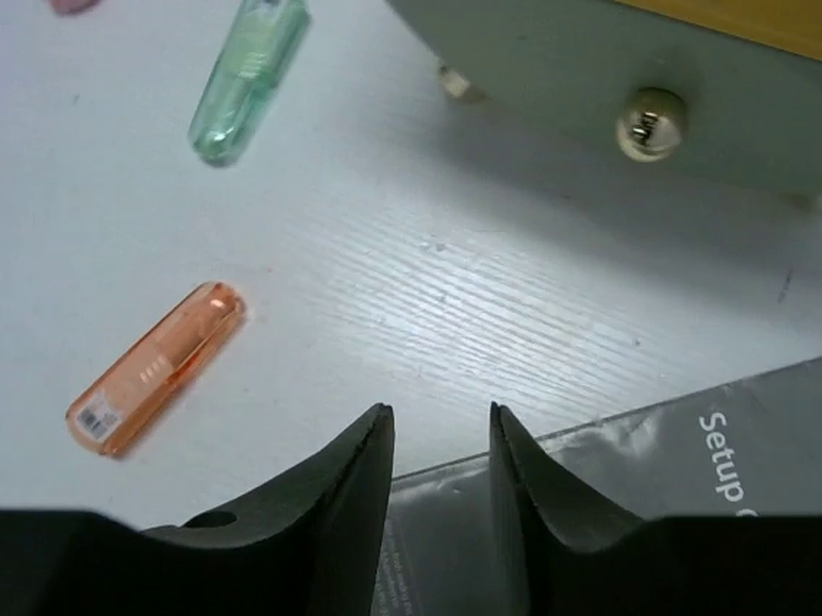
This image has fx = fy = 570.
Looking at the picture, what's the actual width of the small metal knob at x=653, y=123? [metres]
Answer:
0.021
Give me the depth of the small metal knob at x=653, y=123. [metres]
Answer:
0.174
